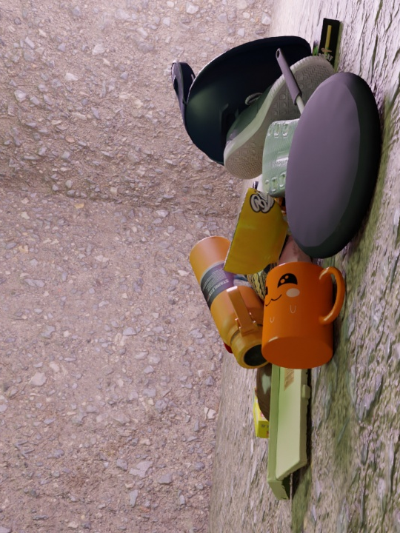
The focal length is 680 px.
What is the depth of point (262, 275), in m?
0.974
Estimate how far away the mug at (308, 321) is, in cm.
75.1
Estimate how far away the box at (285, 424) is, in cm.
88.8
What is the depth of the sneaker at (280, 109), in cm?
100.2
